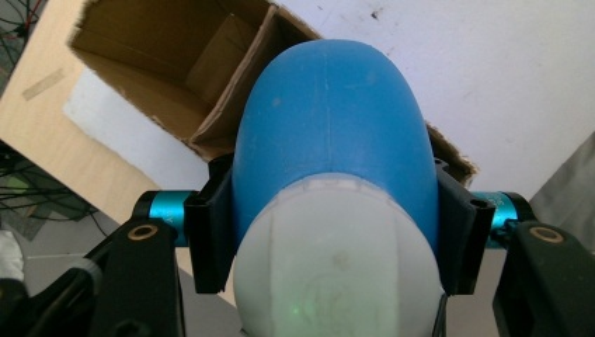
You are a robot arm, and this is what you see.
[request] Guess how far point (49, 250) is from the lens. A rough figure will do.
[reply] about 1225 millimeters
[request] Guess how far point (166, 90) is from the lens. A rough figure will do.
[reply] about 260 millimeters
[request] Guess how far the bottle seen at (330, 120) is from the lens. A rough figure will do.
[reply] about 80 millimeters
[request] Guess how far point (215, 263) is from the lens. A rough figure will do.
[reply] about 82 millimeters
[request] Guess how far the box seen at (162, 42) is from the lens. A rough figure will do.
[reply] about 265 millimeters
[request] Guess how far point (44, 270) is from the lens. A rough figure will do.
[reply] about 1238 millimeters
